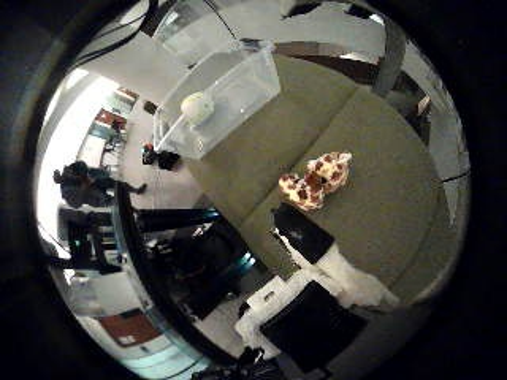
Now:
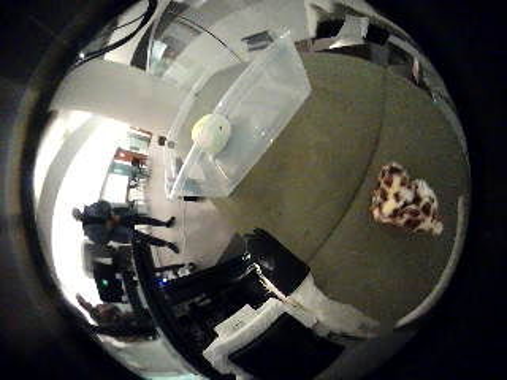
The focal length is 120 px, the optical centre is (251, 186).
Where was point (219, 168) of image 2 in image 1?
[197, 136]
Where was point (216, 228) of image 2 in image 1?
[185, 198]
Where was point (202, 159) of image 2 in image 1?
[185, 127]
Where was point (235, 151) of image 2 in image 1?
[212, 124]
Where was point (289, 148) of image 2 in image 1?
[253, 130]
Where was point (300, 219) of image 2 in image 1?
[249, 181]
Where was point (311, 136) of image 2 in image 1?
[270, 125]
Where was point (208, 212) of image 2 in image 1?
[180, 182]
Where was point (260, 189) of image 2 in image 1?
[226, 156]
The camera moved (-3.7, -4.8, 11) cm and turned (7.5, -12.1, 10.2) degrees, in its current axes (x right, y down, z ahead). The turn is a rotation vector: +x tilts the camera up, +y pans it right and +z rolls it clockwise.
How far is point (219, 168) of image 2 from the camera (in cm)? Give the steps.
Same point in image 1: (197, 136)
Lens distortion: too large to triangulate
Depth: about 27.0 cm
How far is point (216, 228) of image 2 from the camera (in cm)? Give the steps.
Same point in image 1: (185, 198)
Lens distortion: too large to triangulate
Depth: about 121.8 cm
